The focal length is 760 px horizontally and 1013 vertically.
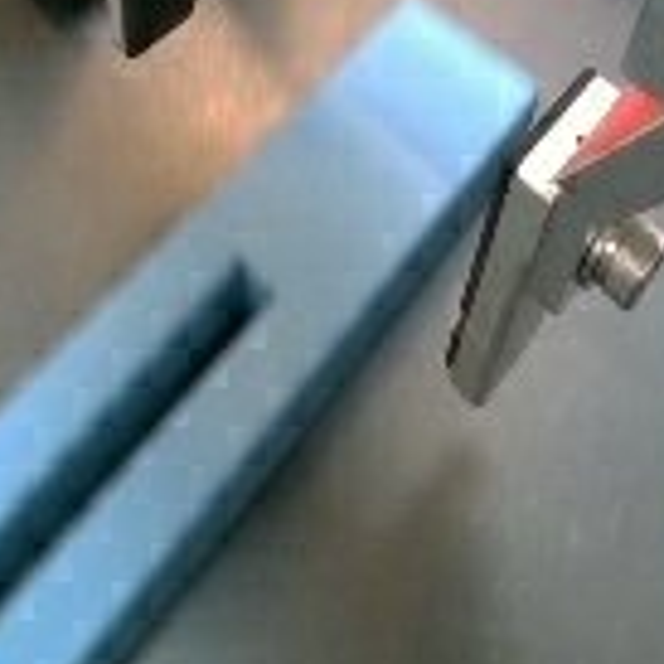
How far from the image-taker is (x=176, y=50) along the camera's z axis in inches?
8.05

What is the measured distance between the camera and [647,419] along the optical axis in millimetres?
164

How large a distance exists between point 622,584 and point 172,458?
86mm

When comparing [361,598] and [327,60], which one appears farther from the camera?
[327,60]

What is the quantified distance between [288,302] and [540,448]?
56mm

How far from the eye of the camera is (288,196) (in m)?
0.16

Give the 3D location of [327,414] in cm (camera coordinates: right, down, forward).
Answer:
(-0.1, 1.3, 15.9)

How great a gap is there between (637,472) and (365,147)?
76 mm

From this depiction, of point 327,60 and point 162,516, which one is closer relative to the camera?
point 162,516

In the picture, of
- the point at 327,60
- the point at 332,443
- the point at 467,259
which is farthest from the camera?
the point at 327,60

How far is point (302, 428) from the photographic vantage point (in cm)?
15.4

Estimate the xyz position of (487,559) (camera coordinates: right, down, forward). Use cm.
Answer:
(2.9, 3.2, 14.8)

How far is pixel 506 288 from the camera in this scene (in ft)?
0.39

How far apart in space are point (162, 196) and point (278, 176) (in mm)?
33

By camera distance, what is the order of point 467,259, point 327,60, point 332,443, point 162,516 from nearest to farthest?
point 162,516 < point 332,443 < point 467,259 < point 327,60

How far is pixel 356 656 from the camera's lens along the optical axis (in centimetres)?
13.8

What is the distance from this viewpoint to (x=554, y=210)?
10.7 centimetres

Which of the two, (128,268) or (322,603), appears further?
(128,268)

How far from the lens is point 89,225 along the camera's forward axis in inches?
6.94

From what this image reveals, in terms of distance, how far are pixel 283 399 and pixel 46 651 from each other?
0.05m

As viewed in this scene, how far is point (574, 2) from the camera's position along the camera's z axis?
0.730 ft

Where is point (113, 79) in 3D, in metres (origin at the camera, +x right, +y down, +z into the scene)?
(-0.059, -0.051, 0.198)

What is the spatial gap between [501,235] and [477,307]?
0.01m
